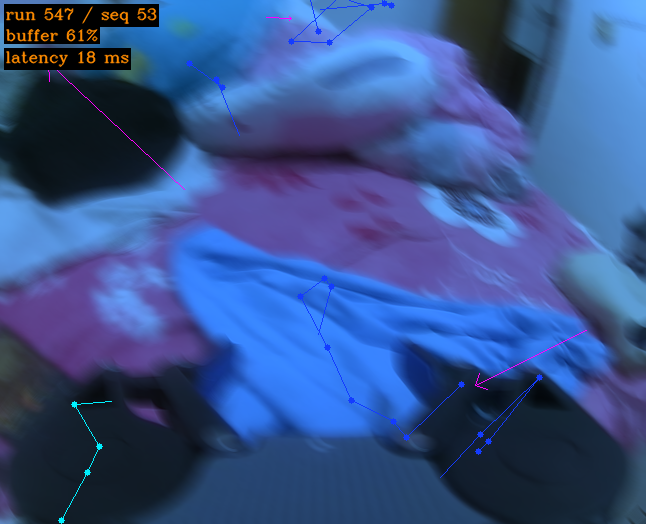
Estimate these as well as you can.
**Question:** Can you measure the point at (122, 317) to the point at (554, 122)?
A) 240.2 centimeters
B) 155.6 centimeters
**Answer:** A) 240.2 centimeters

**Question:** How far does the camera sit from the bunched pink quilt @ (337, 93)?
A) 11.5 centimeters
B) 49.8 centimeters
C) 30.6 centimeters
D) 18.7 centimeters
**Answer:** B) 49.8 centimeters

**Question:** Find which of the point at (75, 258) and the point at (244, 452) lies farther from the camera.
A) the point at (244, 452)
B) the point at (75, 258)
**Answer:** B) the point at (75, 258)

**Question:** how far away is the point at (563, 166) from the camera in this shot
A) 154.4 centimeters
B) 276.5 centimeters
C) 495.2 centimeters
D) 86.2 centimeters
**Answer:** A) 154.4 centimeters

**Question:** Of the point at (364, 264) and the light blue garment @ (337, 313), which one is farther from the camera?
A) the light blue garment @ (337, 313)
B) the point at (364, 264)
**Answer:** B) the point at (364, 264)

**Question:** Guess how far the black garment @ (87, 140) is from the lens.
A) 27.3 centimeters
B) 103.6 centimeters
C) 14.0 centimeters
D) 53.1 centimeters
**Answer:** A) 27.3 centimeters

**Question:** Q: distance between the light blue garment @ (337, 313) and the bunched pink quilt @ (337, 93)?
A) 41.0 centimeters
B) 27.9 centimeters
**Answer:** A) 41.0 centimeters

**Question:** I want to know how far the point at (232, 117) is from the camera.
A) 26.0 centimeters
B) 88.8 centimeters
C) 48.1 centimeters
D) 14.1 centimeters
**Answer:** C) 48.1 centimeters

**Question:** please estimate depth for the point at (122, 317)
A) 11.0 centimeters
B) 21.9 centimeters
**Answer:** B) 21.9 centimeters

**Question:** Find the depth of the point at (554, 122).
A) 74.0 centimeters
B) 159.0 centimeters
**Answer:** B) 159.0 centimeters

